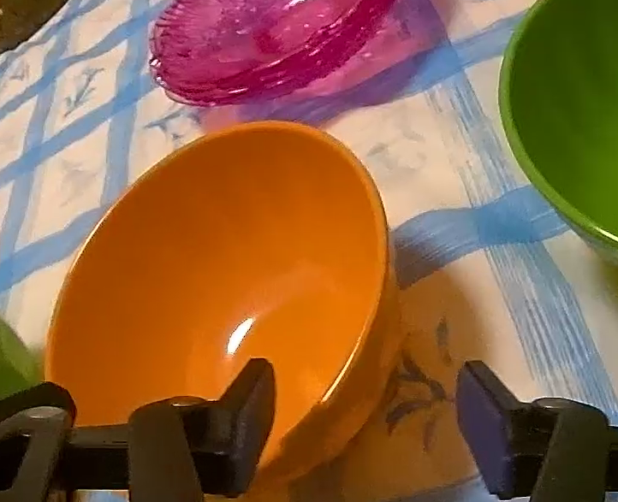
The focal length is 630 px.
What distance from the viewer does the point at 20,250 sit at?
431mm

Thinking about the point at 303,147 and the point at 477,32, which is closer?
the point at 303,147

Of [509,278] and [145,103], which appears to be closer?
[509,278]

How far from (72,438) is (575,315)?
186 millimetres

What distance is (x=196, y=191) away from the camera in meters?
0.243

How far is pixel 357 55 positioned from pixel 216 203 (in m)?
0.169

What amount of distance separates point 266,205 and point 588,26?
0.461ft

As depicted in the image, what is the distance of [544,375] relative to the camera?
0.702ft

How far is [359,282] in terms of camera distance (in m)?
0.226

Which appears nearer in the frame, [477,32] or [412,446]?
[412,446]

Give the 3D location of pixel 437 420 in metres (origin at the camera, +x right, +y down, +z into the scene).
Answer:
(0.047, 0.064, 0.230)

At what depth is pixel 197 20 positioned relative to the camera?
16.04 inches

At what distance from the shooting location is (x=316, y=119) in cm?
34.8

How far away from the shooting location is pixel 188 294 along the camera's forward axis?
0.245 metres

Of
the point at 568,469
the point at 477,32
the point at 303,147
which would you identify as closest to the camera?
the point at 568,469

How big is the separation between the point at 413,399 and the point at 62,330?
0.436ft

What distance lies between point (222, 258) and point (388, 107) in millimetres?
137

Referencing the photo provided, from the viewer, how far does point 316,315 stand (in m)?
0.233

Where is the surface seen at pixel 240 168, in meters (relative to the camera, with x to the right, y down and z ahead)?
(-0.026, -0.031, 0.237)

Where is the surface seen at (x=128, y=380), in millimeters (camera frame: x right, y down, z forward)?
(-65, 47, 222)

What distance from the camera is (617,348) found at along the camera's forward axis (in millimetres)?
204

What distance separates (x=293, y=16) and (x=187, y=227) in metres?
0.213

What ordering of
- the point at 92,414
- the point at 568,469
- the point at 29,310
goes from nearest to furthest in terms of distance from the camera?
the point at 568,469, the point at 92,414, the point at 29,310
